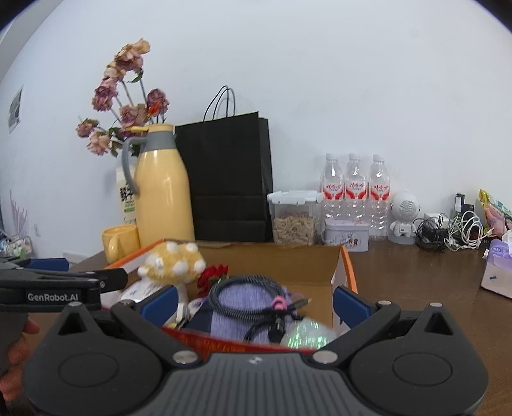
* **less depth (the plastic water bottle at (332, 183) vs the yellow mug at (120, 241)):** The yellow mug
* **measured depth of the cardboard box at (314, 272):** 37.5 centimeters
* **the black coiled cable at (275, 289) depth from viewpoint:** 28.5 centimeters
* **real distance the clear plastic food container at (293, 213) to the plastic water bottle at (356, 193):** 17.8 centimeters
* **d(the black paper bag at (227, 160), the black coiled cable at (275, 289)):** 38.7 centimeters
